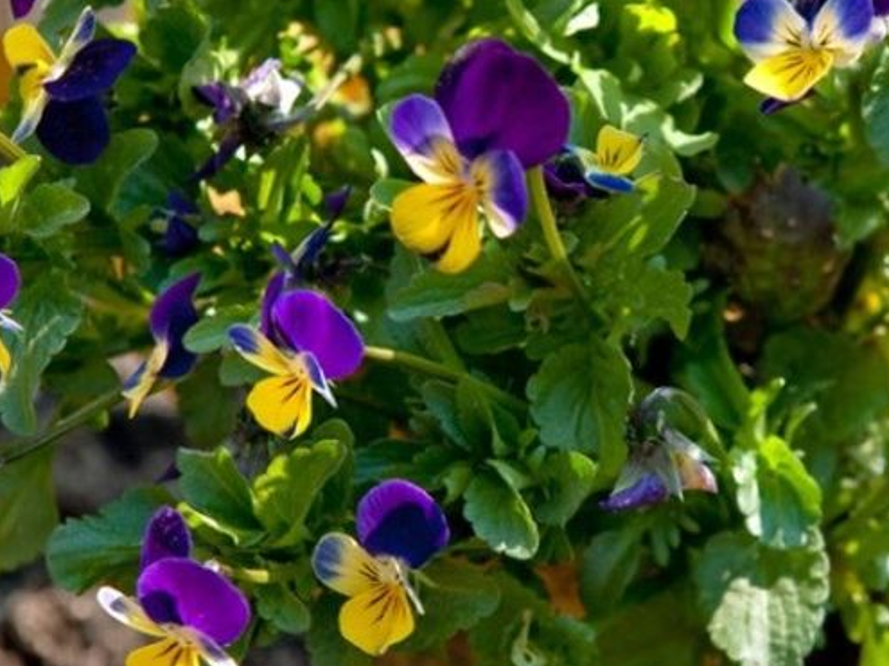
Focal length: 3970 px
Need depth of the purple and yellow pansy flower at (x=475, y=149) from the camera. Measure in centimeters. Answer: About 49.2 centimeters.
